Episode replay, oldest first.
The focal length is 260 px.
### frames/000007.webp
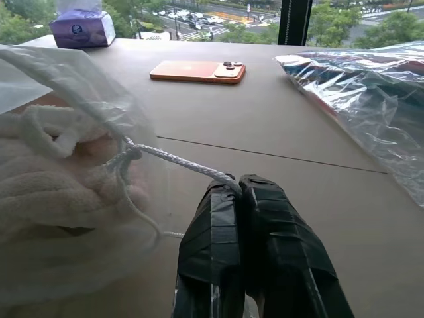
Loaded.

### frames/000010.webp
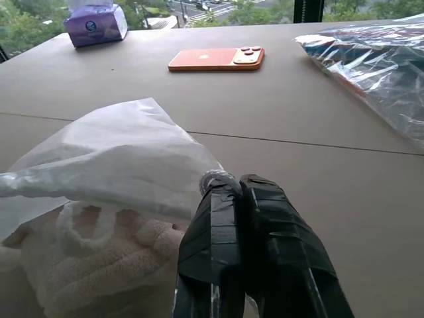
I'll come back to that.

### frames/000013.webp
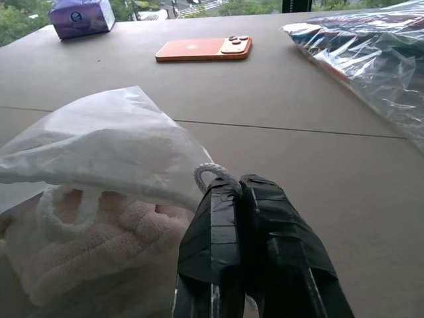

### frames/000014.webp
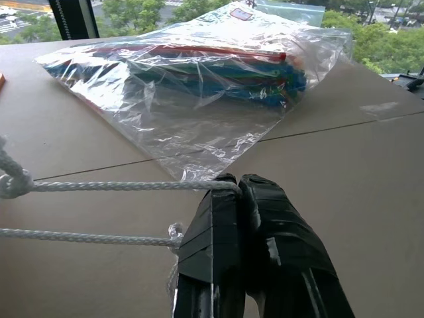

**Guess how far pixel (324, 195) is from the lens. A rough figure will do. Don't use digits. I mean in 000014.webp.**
Two hundred twenty-nine millimetres.

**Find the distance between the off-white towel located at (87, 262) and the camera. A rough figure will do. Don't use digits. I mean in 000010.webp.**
One hundred thirty-seven millimetres.

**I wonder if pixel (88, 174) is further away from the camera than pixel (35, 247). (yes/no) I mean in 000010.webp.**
No.

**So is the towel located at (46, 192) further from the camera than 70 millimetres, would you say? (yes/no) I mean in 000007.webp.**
Yes.

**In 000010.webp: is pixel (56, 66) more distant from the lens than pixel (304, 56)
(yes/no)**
Yes.

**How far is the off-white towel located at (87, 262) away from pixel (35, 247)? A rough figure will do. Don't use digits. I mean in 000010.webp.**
Thirty-three millimetres.

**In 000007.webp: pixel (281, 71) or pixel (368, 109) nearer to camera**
Pixel (368, 109).

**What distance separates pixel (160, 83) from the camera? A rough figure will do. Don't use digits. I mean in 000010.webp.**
Four hundred thirty-eight millimetres.

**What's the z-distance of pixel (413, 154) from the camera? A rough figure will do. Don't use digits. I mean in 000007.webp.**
Two hundred fifty-seven millimetres.

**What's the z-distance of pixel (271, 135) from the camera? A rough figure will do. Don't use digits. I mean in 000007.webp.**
Three hundred eleven millimetres.

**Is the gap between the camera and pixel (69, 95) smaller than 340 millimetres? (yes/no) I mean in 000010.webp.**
No.

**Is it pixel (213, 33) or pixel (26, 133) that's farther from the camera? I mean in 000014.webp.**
Pixel (213, 33).

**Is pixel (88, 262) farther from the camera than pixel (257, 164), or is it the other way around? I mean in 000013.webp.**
Pixel (257, 164).

